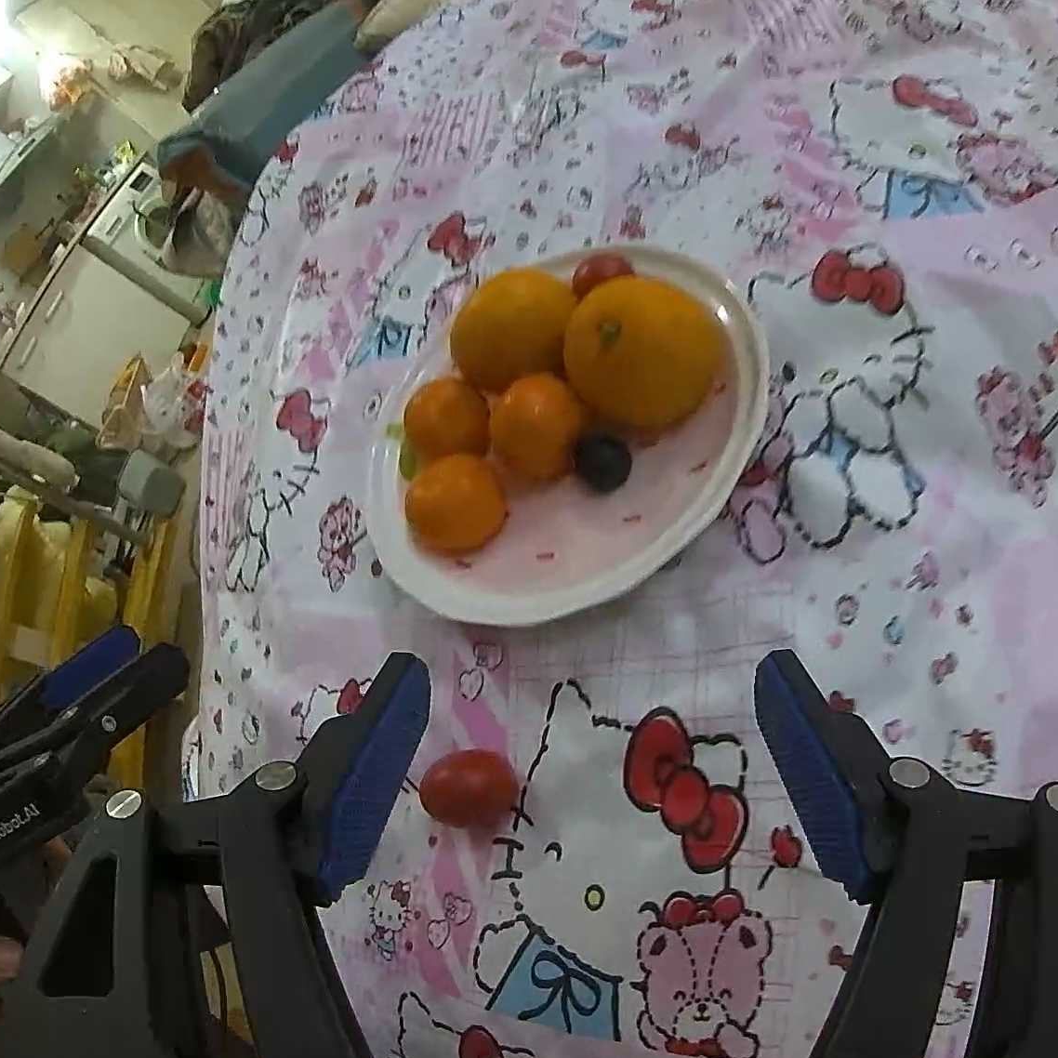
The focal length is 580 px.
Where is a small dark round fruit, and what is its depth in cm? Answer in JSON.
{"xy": [601, 459], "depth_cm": 23.3}
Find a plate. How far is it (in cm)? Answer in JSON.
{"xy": [570, 547], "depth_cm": 23.5}
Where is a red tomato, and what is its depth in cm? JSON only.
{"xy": [467, 786], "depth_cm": 19.3}
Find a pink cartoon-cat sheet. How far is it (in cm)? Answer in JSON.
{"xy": [1035, 228], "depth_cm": 17.0}
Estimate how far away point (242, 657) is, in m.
0.277
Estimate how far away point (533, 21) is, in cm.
41.4
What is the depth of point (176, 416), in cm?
156.9
